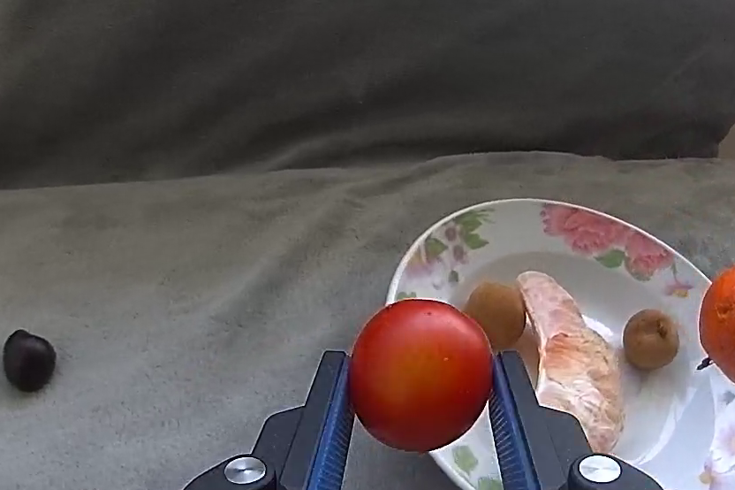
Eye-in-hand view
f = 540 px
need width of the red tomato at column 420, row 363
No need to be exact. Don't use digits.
three centimetres
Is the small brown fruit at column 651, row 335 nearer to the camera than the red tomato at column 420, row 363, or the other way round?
the red tomato
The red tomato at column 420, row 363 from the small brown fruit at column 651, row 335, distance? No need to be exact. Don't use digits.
sixteen centimetres
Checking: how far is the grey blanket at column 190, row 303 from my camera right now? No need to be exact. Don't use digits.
twenty-two centimetres
